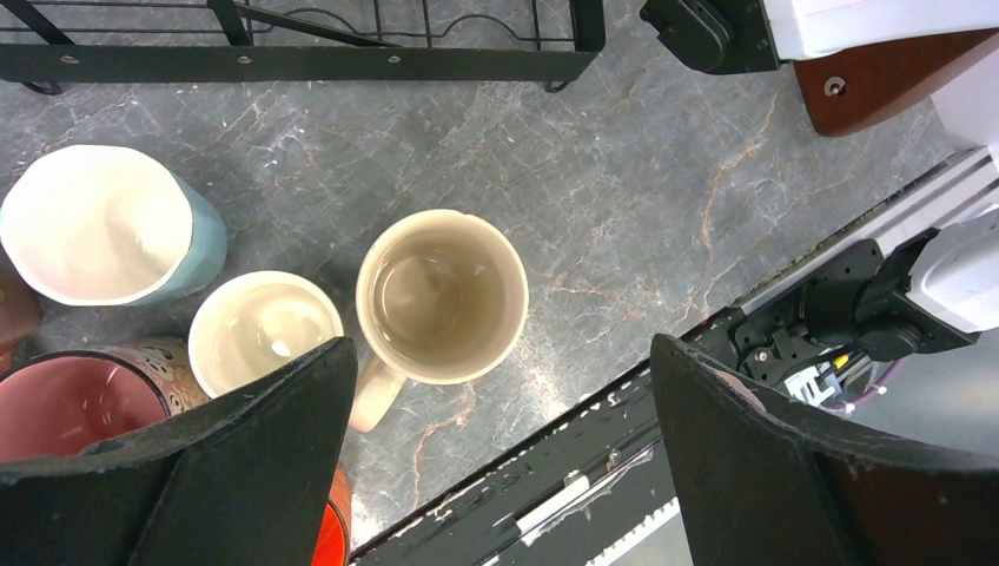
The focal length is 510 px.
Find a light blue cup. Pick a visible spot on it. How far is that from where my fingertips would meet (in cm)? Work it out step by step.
Where the fingertips would meet: at (500, 348), depth ≈ 14.9 cm
Light blue cup: at (112, 235), depth ≈ 32.7 cm
Forward = object depth - fingertip depth = 32.7 - 14.9 = 17.8 cm
Right of the fingertips ≈ -25.4 cm
Down from the fingertips ≈ -5.1 cm
Total distance = √(forward² + right² + down²) = √(17.8² + (-25.4)² + (-5.1)²) = 31.4 cm
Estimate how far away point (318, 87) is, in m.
0.390
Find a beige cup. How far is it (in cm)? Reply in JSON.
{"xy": [442, 282], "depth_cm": 40.2}
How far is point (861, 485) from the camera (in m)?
0.060
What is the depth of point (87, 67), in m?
0.313
